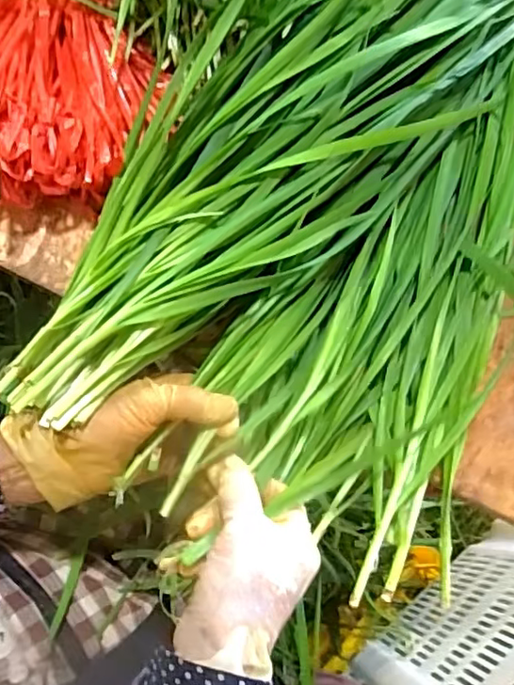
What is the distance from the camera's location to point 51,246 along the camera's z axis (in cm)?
40.1

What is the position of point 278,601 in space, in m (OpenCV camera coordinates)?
(0.007, 0.135, 0.292)

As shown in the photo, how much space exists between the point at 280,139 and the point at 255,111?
0.025 metres

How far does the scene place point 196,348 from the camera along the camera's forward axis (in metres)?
0.400

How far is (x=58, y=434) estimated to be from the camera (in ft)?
1.078

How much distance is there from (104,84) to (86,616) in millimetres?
367

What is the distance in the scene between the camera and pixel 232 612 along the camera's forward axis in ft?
0.907

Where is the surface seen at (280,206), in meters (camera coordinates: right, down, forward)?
(0.008, -0.077, 0.375)

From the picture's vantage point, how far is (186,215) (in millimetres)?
363

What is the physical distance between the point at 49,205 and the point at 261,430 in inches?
8.26

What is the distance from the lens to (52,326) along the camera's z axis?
348 mm

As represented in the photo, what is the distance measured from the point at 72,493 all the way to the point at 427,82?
13.86 inches

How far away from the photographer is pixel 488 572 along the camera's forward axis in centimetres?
73.1

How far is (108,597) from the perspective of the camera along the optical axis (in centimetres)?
42.1

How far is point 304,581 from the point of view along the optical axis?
0.308m

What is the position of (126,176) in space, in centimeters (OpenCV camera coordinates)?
(-9.0, -10.2, 39.0)
